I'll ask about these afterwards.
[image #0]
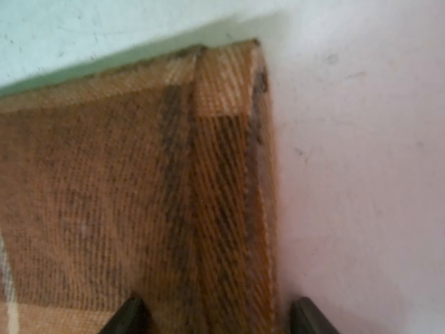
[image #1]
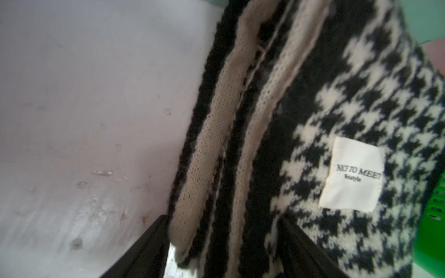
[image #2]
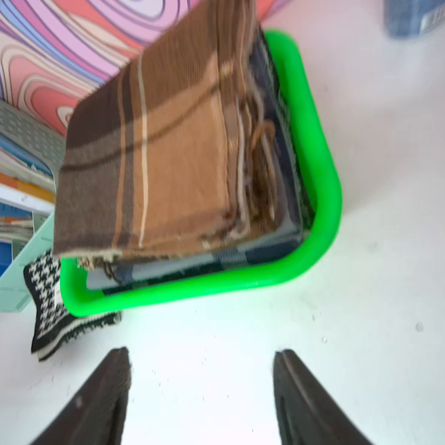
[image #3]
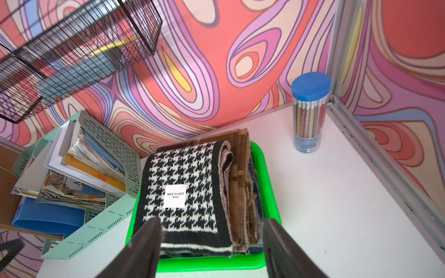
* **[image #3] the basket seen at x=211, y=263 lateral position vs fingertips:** 0.010 m to the left
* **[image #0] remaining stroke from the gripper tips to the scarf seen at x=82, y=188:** 0.015 m
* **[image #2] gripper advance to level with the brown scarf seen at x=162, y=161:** 0.171 m
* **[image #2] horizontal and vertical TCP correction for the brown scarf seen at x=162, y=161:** 0.045 m to the left, then 0.030 m up
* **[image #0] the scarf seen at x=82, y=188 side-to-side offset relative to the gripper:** 0.055 m to the left
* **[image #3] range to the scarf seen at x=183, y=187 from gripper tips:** 0.226 m
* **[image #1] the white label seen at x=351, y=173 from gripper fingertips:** 0.084 m
